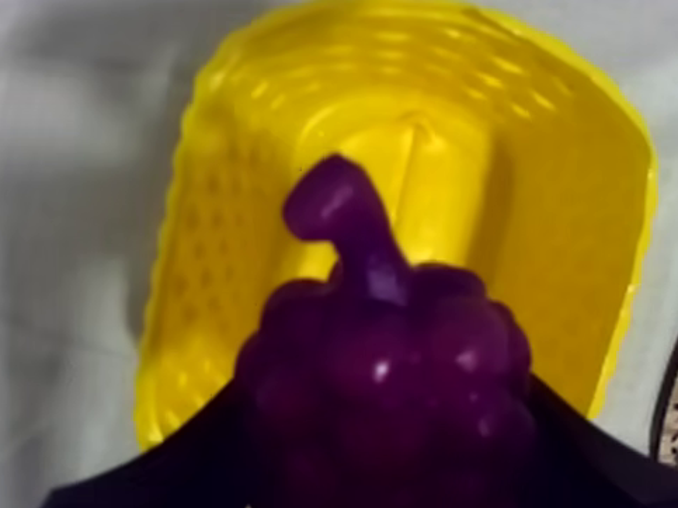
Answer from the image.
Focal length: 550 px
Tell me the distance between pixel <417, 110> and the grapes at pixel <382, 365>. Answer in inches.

8.7 in

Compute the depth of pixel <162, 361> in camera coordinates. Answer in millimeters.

206 mm

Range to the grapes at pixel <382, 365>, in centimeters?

9.7 cm

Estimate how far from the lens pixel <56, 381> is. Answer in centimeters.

32.7 cm

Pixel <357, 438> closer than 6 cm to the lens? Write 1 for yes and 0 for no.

0

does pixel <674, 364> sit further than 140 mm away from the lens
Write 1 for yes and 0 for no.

1

